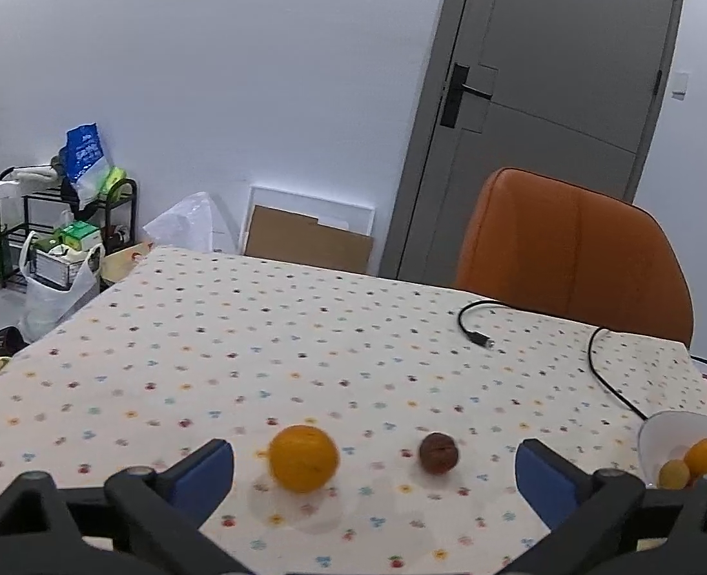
What's the z-distance of the point at (578, 425) from the camera?
[A] 53 mm
[B] 189 mm
[C] 356 mm
[D] 100 mm
C
The plate @ (663, 437) — depth?
[A] 146 mm
[B] 644 mm
[C] 70 mm
[D] 307 mm
D
Please report the distance between the lens and the point at (46, 382).
[A] 161 mm
[B] 493 mm
[C] 92 mm
[D] 281 mm
D
depth of the orange chair @ (573, 259)
[A] 5213 mm
[B] 705 mm
[C] 2676 mm
[D] 1373 mm
B
Can you tell how far the small brown fruit @ (438, 453) is from the camera?
[A] 277 mm
[B] 1337 mm
[C] 609 mm
A
In this picture, how far from the camera is the point at (176, 280)?
[A] 2113 mm
[B] 462 mm
[C] 989 mm
B
